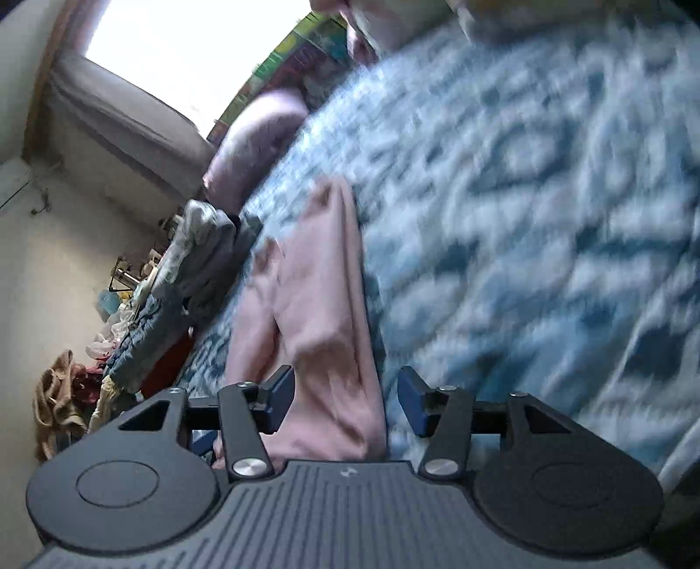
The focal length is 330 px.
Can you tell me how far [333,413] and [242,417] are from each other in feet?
0.356

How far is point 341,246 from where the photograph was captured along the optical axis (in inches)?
10.38

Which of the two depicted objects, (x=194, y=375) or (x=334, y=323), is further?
(x=194, y=375)

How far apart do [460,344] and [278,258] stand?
0.944 feet

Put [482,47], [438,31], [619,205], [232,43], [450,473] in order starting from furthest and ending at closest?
[232,43] → [438,31] → [482,47] → [619,205] → [450,473]

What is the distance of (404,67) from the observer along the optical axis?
559 millimetres

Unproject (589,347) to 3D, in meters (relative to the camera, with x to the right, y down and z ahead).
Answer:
(0.089, 0.019, 0.094)

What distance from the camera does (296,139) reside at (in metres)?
1.206

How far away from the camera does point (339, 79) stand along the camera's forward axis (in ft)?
4.702

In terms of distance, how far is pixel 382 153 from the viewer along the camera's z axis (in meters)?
0.359

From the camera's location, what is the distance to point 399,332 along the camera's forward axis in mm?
183

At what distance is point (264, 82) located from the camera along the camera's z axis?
147.2cm

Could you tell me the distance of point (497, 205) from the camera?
0.167m

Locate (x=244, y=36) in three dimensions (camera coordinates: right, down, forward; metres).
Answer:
(-0.558, -1.431, 1.320)

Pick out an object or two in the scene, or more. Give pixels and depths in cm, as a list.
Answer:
- mauve pillow (254, 140): 122.0 cm
- pink garment (315, 315): 22.5 cm

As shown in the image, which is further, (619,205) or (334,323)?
(334,323)

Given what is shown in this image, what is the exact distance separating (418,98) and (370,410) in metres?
0.401

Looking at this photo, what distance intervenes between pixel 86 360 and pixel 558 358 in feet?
6.555
